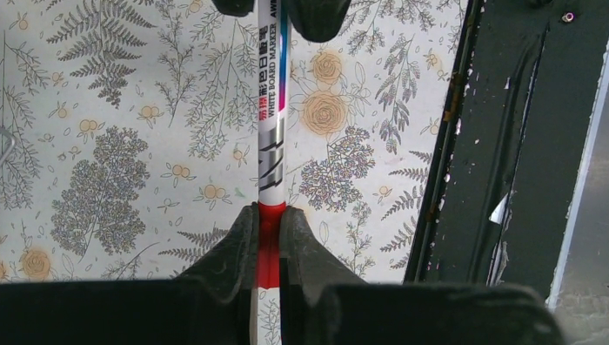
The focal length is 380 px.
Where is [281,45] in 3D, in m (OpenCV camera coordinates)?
(-0.007, -0.039, 0.116)

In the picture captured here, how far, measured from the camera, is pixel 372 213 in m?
0.36

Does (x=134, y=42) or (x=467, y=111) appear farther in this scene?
(x=467, y=111)

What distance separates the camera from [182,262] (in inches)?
13.73

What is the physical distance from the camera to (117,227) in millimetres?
343

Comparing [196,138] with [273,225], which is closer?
[273,225]

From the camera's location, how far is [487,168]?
0.36m

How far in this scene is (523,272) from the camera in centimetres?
36.5

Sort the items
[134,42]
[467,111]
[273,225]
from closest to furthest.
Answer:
[273,225] < [134,42] < [467,111]

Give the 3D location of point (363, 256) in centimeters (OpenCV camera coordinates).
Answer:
(5.5, 8.0, 35.9)

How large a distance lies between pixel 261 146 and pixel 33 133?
0.32 metres

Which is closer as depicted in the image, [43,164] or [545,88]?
[43,164]

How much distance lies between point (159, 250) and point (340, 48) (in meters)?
0.25

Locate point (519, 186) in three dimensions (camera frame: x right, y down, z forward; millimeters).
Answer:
(201, 13, 361)

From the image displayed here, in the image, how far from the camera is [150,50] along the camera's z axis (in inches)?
13.17

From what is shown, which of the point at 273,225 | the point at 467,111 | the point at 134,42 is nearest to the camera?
the point at 273,225

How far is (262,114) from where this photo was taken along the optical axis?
0.407 ft

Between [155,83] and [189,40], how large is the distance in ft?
0.17

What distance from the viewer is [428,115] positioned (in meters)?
0.35

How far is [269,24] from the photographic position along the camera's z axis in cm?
11.3

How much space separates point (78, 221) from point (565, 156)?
0.46m

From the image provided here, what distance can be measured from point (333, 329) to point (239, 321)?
0.02 m

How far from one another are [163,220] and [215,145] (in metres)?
0.09
